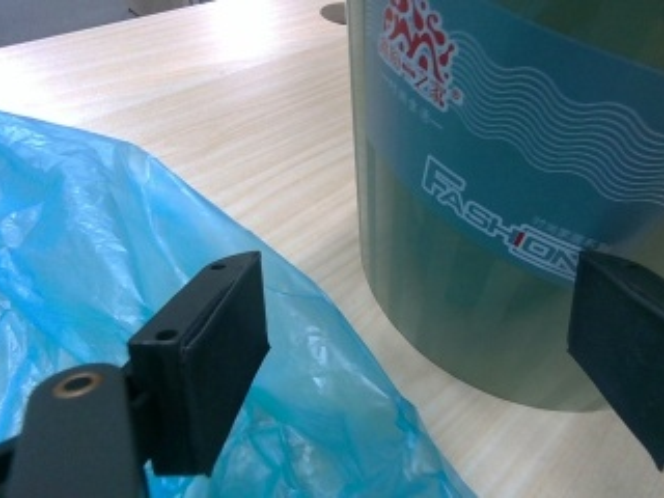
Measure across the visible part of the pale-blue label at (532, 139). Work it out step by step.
True size ~ 4.2 cm
Endpoints: (492, 249), (569, 38)
Size in the image = sqrt((569 - 492)**2 + (249 - 38)**2) = 225 px
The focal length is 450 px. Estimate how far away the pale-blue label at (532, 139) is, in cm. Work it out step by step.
Distance from the camera = focal length * true size / size in the image = 450 * 4.2 / 225 = 8.4 cm
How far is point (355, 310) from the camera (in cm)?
19.3
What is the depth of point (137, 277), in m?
0.136
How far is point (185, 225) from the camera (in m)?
0.165
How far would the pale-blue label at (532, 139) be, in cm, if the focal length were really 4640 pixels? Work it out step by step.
Distance from the camera = focal length * true size / size in the image = 4640 * 4.2 / 225 = 86.6 cm
